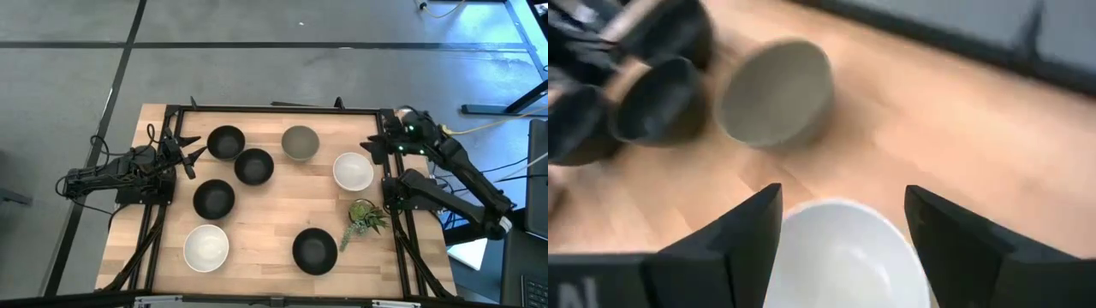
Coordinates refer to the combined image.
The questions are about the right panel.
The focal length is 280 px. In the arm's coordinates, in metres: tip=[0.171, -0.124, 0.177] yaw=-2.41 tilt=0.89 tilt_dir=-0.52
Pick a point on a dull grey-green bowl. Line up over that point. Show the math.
Dull grey-green bowl: pixel (775, 95)
Where the gripper would land: (898, 248)
Offset right in the image ≈ -0.148 m
Offset up in the image ≈ 0.217 m
Image right, in the arm's axes = (cos(yaw), sin(yaw)) = (cos(-2.41), sin(-2.41)) = (-0.744, -0.668)
Image up, in the arm's axes = (-sin(yaw), cos(yaw)) = (0.668, -0.744)
Move = offset right × image right + offset up × image up = -0.148 × (-0.744, -0.668) + 0.217 × (0.668, -0.744) = (0.255, -0.063) m
New position = tip + move = (0.171, -0.124) + (0.255, -0.063) = (0.426, -0.187) m
Distance to move = √(0.255² + (-0.063)²) = 0.263 m
Already lined up (within 0.02 m)? 0.263 ≥ 0.02, so no
